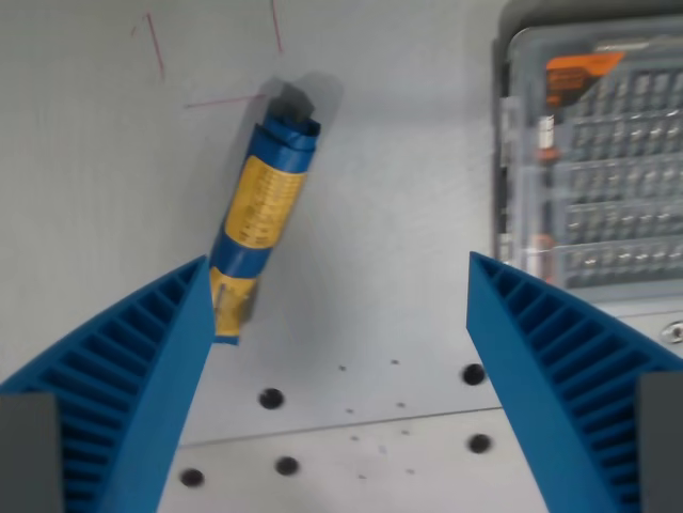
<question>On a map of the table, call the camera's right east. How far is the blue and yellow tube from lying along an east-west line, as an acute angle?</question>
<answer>68°</answer>
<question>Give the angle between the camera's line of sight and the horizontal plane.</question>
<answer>64°</answer>
